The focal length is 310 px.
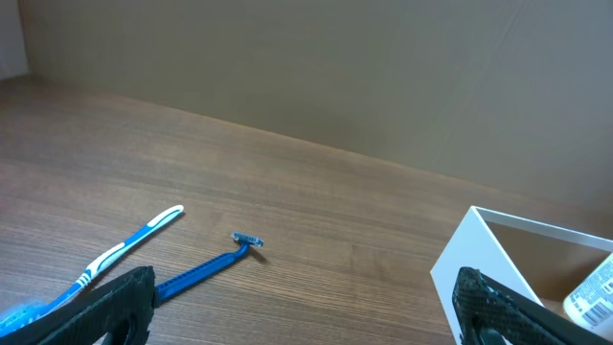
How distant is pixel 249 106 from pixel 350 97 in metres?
0.20

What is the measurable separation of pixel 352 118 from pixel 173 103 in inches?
13.92

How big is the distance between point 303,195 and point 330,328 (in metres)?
0.21

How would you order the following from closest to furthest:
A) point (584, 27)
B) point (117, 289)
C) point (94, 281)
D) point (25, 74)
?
point (117, 289) → point (94, 281) → point (584, 27) → point (25, 74)

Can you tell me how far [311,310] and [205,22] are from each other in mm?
494

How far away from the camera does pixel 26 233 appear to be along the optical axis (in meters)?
0.29

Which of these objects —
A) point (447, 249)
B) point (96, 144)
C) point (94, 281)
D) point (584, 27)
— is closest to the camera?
point (94, 281)

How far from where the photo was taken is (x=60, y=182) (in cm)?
35.9

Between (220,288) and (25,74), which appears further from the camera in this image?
(25,74)

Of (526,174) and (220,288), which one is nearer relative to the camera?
(220,288)

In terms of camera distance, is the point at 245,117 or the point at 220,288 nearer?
the point at 220,288

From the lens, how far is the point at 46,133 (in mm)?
438

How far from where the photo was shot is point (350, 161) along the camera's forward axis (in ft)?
1.96

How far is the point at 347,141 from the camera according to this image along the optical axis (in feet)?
2.06

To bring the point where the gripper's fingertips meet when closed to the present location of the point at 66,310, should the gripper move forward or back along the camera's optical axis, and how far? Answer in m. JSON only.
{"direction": "back", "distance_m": 0.030}

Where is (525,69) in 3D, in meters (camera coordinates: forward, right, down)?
(0.541, 0.384, -0.183)

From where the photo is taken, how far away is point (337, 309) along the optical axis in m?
0.30

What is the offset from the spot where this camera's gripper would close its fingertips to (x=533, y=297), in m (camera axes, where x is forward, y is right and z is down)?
(0.131, 0.168, 0.058)

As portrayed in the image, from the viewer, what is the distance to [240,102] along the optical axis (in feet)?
1.97

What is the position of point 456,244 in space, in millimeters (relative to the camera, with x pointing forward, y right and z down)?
(336, 162, 78)

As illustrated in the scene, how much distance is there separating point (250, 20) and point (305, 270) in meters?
0.42

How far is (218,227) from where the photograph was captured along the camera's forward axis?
0.36 meters

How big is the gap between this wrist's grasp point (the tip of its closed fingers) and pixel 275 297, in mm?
219

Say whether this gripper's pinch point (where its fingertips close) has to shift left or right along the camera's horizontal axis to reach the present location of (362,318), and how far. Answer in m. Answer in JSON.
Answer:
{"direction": "right", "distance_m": 0.054}

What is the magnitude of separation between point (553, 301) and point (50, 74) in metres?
0.91

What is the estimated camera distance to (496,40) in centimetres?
52.1

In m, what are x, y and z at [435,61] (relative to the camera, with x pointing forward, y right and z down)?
(0.544, 0.225, -0.196)
